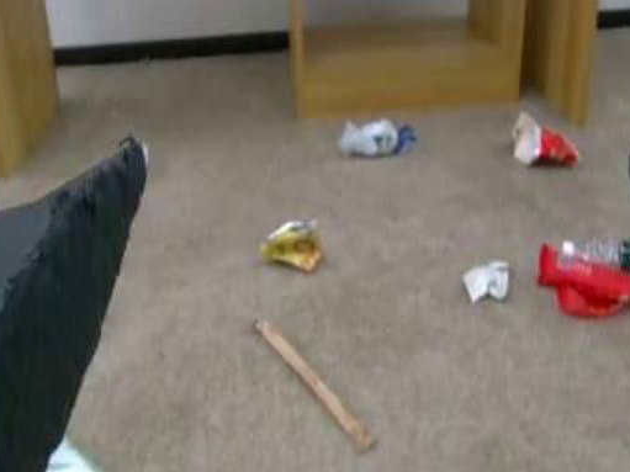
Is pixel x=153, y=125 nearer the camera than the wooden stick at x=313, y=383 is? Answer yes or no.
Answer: No.
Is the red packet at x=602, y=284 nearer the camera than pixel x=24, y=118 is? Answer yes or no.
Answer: Yes.
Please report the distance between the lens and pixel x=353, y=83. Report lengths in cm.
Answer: It's roughly 144.7 centimetres from the lens.
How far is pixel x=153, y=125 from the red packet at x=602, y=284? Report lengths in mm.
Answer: About 1062 millimetres apart.
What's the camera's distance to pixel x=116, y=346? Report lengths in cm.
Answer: About 88.4 centimetres.
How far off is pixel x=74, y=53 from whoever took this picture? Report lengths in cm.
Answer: Estimated at 183.0 centimetres.
